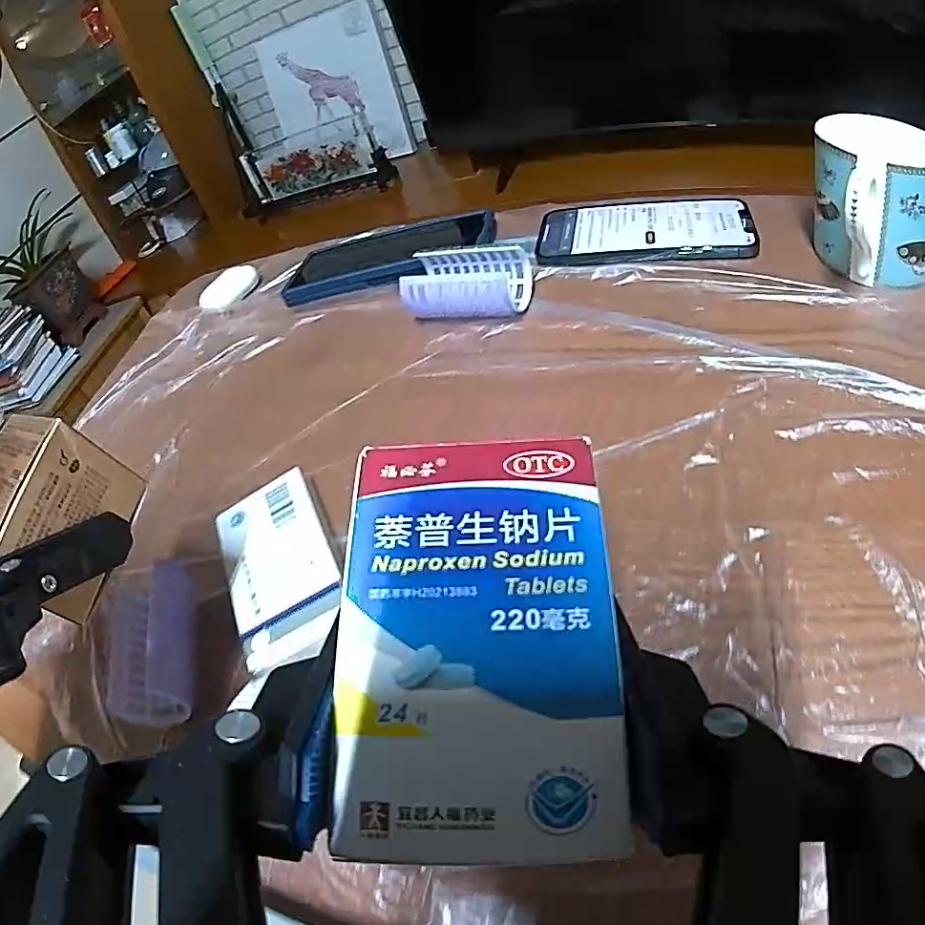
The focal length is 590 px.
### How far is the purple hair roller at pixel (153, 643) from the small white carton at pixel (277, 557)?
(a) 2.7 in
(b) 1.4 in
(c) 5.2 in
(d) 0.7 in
a

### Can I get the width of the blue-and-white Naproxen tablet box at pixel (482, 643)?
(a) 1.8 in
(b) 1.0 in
a

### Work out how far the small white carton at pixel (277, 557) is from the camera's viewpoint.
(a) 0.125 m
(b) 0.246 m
b

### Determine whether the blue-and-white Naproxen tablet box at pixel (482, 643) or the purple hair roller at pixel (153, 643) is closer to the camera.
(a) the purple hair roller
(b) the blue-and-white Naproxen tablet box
b

